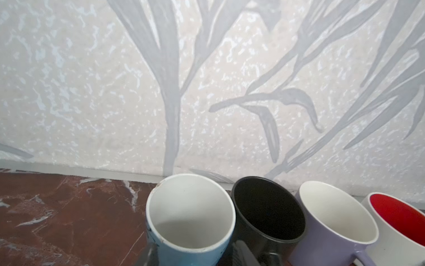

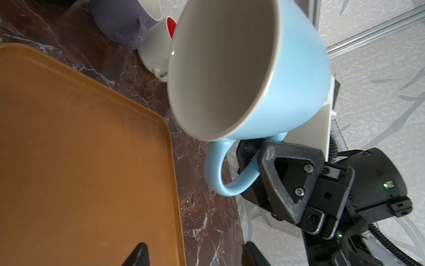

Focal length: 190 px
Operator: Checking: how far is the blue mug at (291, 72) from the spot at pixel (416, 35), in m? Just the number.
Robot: 0.907
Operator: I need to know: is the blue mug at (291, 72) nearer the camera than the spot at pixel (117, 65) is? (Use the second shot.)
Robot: yes
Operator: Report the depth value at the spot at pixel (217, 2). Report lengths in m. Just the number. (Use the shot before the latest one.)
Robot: 0.258
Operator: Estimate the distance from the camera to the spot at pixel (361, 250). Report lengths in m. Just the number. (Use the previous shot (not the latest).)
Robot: 0.207
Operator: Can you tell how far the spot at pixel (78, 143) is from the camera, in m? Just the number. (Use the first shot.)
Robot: 0.314
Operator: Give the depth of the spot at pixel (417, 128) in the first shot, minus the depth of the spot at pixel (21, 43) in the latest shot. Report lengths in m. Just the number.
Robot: 0.207
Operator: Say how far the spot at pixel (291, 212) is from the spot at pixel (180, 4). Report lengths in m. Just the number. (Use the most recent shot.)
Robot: 0.517
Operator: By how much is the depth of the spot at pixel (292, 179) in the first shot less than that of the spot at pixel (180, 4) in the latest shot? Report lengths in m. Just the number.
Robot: 0.083
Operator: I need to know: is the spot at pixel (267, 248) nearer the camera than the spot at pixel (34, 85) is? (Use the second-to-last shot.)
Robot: yes
